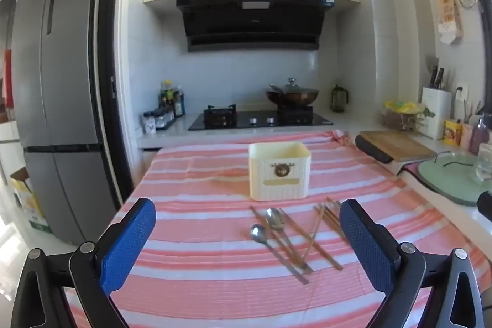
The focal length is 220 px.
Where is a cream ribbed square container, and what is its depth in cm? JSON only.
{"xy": [278, 166], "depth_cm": 54.7}
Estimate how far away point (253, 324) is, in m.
0.240
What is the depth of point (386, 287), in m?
0.055
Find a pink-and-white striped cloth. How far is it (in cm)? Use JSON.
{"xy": [199, 272], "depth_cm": 34.5}
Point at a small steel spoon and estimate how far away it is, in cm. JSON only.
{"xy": [257, 230], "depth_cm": 43.8}
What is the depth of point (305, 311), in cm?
25.3
